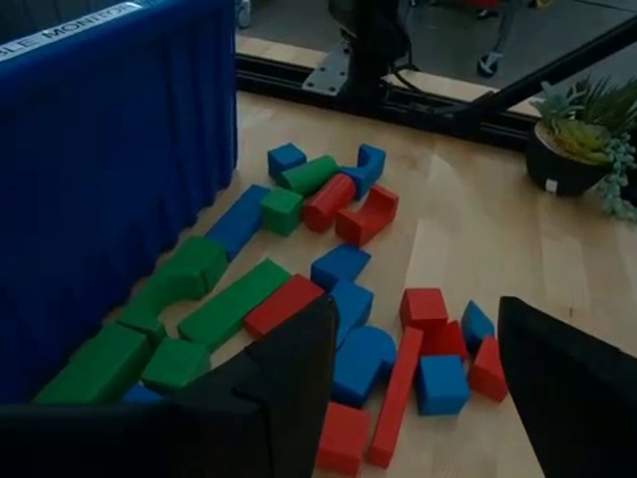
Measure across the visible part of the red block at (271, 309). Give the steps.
Real size ≈ 6.2 cm
Edges: (247, 328), (311, 281)
Size in the image = √((311 - 247)² + (328 - 281)²) = 79 px
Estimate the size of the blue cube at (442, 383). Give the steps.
Real size ≈ 3.9 cm
Edges: (441, 357), (444, 415)
Size in the image = √((444 - 441)² + (415 - 357)²) = 58 px
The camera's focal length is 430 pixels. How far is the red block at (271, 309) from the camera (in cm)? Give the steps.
Depth = focal length · real size / size in the image = 430 · 6.2 / 79 = 33.7 cm
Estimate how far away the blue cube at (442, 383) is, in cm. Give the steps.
Depth = focal length · real size / size in the image = 430 · 3.9 / 58 = 28.9 cm
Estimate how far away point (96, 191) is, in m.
0.257
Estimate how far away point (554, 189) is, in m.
0.500
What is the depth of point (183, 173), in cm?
34.9
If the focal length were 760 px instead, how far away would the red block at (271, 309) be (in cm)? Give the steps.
Depth = focal length · real size / size in the image = 760 · 6.2 / 79 = 59.6 cm
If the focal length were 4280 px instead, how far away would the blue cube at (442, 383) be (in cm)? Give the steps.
Depth = focal length · real size / size in the image = 4280 · 3.9 / 58 = 287.8 cm
